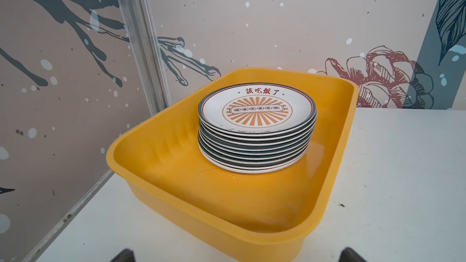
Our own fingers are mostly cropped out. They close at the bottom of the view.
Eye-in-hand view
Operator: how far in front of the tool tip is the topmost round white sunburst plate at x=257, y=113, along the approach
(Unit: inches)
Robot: Approx. 10.0 inches.
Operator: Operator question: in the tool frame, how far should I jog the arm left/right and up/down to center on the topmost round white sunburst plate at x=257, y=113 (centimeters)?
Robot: Right 3.8 centimeters and down 3.0 centimeters.
